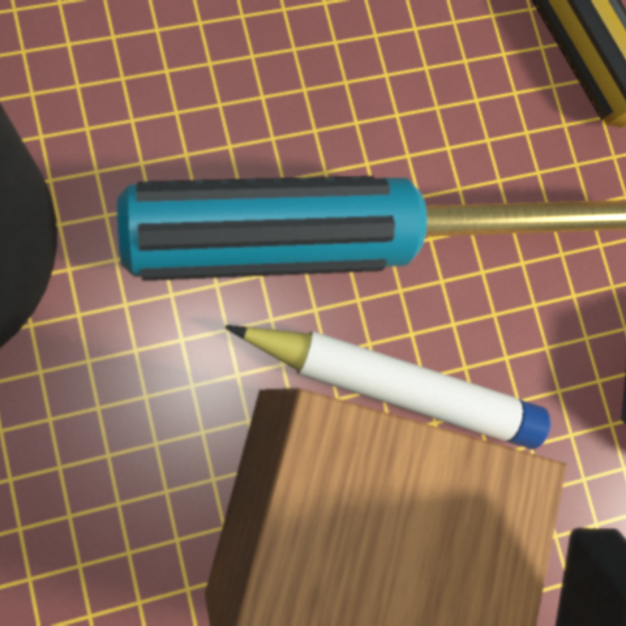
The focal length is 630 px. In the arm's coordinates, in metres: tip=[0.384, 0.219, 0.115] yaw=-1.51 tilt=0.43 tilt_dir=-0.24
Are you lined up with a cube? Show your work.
Cube: at (380, 522)
Going straight down, the gripper lands at: (229, 522)
Error right in the image: about 0.023 m
Error up in the image: about 0.011 m
Image right, in the arm's axes = (cos(yaw), sin(yaw)) = (cos(-1.51), sin(-1.51)) = (0.061, -0.998)
Image up, in the arm's axes = (-sin(yaw), cos(yaw)) = (0.998, 0.061)
Move = error right * image right + error up * image up = 0.023 * (0.061, -0.998) + 0.011 * (0.998, 0.061) = (0.012, -0.022) m
Goal = tip + move = (0.384, 0.219) + (0.012, -0.022) = (0.396, 0.197) m
Length of the move = sqrt(0.012^2 + (-0.022)^2) = 0.025 m
Lined up (within 0.02 m)? 0.025 >= 0.02, so no
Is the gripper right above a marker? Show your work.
Marker: at (403, 385)
Going straight down, the gripper lands at: (229, 522)
Error right in the image: about 0.043 m
Error up in the image: about 0.036 m
Image right, in the arm's axes = (cos(yaw), sin(yaw)) = (cos(-1.51), sin(-1.51)) = (0.061, -0.998)
Image up, in the arm's axes = (-sin(yaw), cos(yaw)) = (0.998, 0.061)
Move = error right * image right + error up * image up = 0.043 * (0.061, -0.998) + 0.036 * (0.998, 0.061) = (0.039, -0.041) m
Goal = tip + move = (0.384, 0.219) + (0.039, -0.041) = (0.423, 0.178) m
Length of the move = sqrt(0.039^2 + (-0.041)^2) = 0.057 m
Lined up (within 0.02 m)? 0.057 >= 0.02, so no
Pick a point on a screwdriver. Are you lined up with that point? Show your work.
Screwdriver: at (320, 224)
Going straight down, the gripper lands at: (229, 522)
Error right in the image: about 0.019 m
Error up in the image: about 0.075 m
Image right, in the arm's axes = (cos(yaw), sin(yaw)) = (cos(-1.51), sin(-1.51)) = (0.061, -0.998)
Image up, in the arm's axes = (-sin(yaw), cos(yaw)) = (0.998, 0.061)
Move = error right * image right + error up * image up = 0.019 * (0.061, -0.998) + 0.075 * (0.998, 0.061) = (0.076, -0.014) m
Goal = tip + move = (0.384, 0.219) + (0.076, -0.014) = (0.460, 0.205) m
Length of the move = sqrt(0.076^2 + (-0.014)^2) = 0.077 m
Lined up (within 0.02 m)? 0.077 >= 0.02, so no
